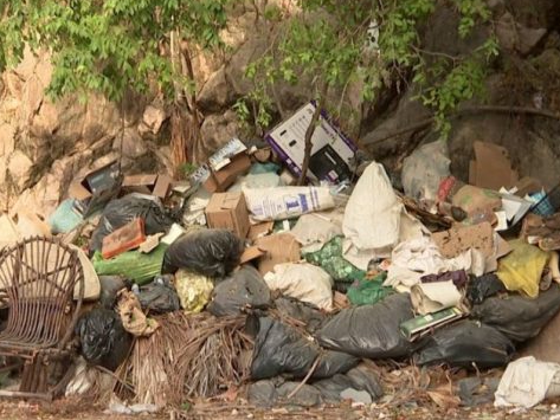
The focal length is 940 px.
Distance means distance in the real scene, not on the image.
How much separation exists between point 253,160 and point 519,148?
97.0 inches

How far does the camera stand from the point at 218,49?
8534mm

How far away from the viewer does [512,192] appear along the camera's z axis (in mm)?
7558

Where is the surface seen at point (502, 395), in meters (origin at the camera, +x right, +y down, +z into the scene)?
(1.39, 1.16, 5.89)

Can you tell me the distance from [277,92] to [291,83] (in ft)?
3.58

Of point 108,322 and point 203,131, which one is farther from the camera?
point 203,131

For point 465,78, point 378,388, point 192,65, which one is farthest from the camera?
point 192,65

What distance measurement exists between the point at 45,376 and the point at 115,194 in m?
2.45

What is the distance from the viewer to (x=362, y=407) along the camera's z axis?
590 cm

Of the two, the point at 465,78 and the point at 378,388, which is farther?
the point at 465,78

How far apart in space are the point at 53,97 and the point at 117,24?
0.76 metres

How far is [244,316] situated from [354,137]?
297 cm

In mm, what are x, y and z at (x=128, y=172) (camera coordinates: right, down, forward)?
(-1482, -370, 9105)

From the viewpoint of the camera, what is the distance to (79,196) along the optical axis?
8.36 m

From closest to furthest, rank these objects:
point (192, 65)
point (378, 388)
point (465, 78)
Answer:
point (378, 388) → point (465, 78) → point (192, 65)

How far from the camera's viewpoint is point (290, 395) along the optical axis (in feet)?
19.7

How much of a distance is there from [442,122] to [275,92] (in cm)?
199

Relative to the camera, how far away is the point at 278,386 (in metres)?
6.08

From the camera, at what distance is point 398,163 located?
877 cm

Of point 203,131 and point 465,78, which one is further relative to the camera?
point 203,131

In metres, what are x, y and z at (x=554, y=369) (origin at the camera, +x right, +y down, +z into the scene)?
(1.71, 1.00, 5.92)

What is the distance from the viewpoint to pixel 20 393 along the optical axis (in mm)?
5861

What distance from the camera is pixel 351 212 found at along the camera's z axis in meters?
7.03
